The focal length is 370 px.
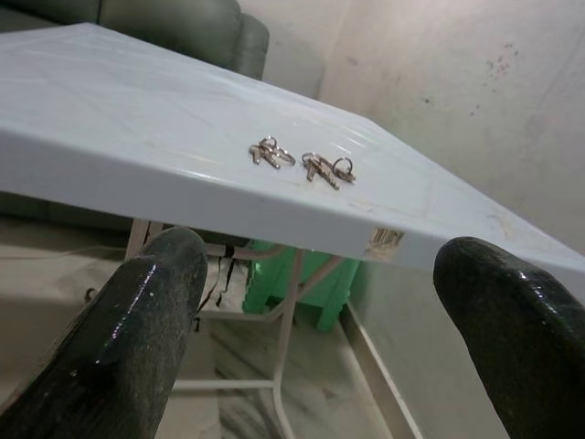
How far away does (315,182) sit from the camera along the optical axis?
366mm

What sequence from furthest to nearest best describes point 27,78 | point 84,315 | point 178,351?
point 27,78, point 178,351, point 84,315

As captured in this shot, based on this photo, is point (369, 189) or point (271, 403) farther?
point (271, 403)

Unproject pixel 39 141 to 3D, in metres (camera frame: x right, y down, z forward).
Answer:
(-0.163, -0.049, 0.232)

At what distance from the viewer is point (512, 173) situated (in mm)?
858

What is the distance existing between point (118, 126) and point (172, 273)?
275 millimetres

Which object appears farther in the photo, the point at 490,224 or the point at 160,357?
the point at 490,224

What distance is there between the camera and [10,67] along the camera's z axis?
342mm

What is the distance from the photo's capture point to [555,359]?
0.203ft

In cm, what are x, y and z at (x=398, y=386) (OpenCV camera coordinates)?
(28.2, 47.4, 104.1)

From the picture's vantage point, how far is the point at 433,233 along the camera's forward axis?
0.355 m

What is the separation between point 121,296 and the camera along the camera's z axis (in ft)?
0.211

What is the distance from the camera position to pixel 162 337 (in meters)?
0.070

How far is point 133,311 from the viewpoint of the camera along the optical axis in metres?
0.062

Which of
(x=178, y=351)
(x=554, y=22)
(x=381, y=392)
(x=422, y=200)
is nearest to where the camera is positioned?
(x=178, y=351)

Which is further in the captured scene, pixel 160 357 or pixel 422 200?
pixel 422 200

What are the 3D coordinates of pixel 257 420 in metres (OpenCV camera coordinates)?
(-0.098, 0.488, 0.891)

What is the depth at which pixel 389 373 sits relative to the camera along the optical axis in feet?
3.544

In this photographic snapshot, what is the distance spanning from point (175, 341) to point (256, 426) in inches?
36.62

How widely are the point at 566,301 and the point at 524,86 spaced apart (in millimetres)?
997

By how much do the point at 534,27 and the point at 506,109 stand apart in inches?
7.71

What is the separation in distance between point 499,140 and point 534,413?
0.977 meters

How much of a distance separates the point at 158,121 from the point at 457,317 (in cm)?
34.0
